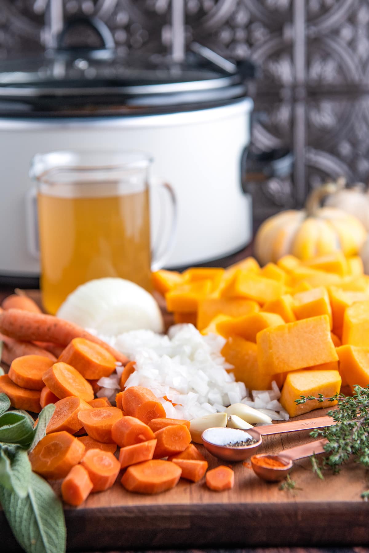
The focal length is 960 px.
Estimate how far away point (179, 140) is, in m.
0.881
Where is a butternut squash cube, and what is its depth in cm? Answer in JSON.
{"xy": [295, 345], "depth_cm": 68.0}
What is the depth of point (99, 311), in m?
0.774
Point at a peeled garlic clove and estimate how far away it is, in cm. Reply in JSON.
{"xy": [248, 413], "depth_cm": 65.7}
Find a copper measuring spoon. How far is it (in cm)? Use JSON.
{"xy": [259, 434], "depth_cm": 62.7}
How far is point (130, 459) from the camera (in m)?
0.604
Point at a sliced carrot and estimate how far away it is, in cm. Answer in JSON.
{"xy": [151, 476], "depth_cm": 59.3}
